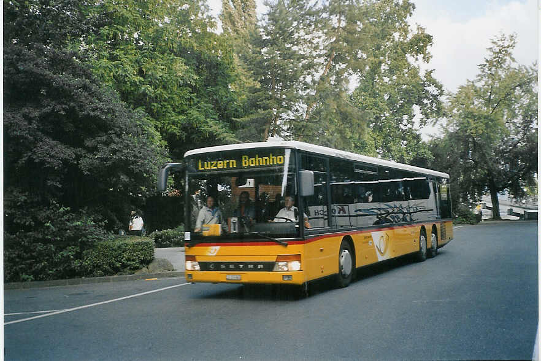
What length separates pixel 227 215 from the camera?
30.1ft

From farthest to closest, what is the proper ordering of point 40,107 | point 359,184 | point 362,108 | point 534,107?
point 362,108 → point 40,107 → point 359,184 → point 534,107

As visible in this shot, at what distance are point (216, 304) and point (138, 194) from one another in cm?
923

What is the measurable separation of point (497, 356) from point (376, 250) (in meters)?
6.55

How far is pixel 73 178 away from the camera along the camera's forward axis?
15.6 m

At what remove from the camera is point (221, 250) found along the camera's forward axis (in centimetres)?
925

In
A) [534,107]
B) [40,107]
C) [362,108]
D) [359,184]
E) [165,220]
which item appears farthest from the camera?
[165,220]

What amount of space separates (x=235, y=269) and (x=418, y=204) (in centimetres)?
754

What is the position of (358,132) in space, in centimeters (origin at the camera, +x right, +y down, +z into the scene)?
(343, -187, 2184)

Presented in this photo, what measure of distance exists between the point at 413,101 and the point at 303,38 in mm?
9007

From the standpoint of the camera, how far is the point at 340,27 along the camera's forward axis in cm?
2177

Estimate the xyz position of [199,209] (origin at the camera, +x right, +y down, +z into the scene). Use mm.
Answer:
(-1205, 481, 9461)

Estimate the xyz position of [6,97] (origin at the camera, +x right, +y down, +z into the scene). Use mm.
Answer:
(-6574, -2054, 13969)

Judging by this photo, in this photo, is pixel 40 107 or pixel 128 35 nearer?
pixel 40 107

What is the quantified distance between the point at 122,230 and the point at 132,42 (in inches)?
308

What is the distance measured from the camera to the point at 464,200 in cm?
1944

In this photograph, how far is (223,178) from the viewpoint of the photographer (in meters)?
9.34

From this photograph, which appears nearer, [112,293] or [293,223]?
[293,223]

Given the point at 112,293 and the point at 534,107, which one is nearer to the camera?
the point at 534,107

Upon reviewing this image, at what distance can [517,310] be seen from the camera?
7.58 m

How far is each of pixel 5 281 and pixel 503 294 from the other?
432 inches

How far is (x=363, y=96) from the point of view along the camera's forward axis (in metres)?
20.2

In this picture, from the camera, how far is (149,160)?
51.7ft
